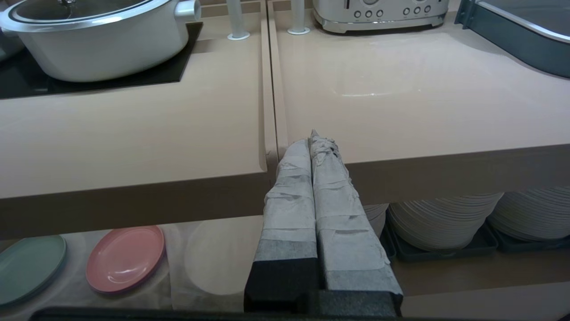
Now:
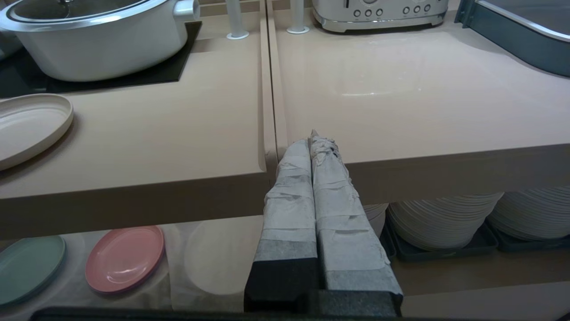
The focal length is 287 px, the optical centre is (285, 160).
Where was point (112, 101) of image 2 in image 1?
[114, 102]
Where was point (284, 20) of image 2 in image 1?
[285, 21]
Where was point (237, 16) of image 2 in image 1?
[238, 17]
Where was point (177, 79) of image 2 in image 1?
[178, 80]
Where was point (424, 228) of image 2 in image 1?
[424, 228]
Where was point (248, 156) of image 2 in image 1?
[249, 156]
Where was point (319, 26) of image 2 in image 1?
[320, 27]
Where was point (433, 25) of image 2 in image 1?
[433, 26]
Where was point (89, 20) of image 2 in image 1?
[90, 21]
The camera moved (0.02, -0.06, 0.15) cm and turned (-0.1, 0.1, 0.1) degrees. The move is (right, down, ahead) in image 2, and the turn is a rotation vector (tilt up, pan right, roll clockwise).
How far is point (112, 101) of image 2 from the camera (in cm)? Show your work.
Same point in image 1: (114, 102)
Lens distortion: small
Without the rotation = (114, 102) rotated by (0.1, -0.1, -0.1) degrees = (113, 102)
Shift in x = 113 - 112 = 1 px, too small to triangulate
Estimated depth ≈ 48.8 cm
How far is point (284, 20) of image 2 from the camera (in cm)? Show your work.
Same point in image 1: (285, 21)
Lens distortion: small
Without the rotation = (285, 21) rotated by (0.1, -0.1, -0.1) degrees = (284, 20)
Shift in x = 284 - 284 = 0 px, too small to triangulate
Estimated depth ≈ 73.4 cm
